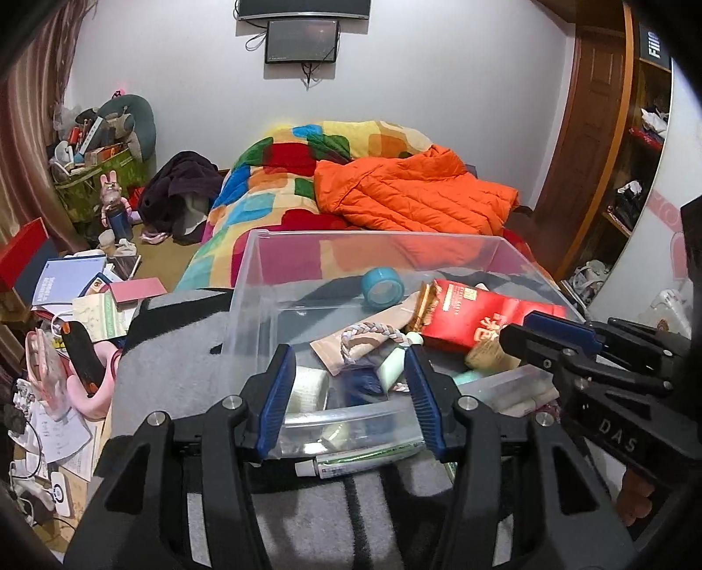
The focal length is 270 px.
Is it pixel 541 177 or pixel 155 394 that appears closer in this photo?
pixel 155 394

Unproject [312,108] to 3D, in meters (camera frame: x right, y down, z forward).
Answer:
(-0.236, -1.061, 1.376)

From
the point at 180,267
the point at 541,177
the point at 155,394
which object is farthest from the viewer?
the point at 541,177

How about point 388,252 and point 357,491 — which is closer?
point 357,491

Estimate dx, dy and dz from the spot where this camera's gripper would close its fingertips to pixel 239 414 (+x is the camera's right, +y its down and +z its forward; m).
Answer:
(-0.033, 0.004, -0.063)

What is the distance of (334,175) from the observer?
0.633 metres

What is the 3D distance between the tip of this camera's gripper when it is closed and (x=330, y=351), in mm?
75

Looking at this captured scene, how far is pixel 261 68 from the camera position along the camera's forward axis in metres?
1.132

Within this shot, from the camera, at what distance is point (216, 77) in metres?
1.089

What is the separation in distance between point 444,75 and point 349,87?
2.116ft

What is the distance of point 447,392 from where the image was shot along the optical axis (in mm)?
79

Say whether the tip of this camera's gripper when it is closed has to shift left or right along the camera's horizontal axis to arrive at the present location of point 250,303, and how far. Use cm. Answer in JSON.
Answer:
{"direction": "left", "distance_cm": 6.7}

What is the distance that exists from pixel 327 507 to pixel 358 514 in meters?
0.019

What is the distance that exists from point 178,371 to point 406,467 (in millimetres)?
182

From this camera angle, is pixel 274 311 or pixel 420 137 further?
pixel 420 137

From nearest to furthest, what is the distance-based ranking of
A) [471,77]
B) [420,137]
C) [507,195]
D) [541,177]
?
[507,195]
[420,137]
[471,77]
[541,177]

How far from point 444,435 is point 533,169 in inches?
103.35

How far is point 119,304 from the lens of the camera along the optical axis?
46.2 cm

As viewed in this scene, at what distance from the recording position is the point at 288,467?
13.6 cm

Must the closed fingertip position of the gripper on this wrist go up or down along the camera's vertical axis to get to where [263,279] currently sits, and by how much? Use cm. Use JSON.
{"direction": "up", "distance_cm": 3.8}

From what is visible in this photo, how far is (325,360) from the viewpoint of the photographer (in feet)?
0.651

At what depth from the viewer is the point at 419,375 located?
9.1cm

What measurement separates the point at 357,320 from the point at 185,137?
1.755 metres

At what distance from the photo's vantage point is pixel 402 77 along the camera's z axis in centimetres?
129.9

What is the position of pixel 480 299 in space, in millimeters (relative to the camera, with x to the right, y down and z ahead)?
(109, 14, 208)

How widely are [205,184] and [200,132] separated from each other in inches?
37.26

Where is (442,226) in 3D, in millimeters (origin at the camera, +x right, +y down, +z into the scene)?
(182, -115, 509)
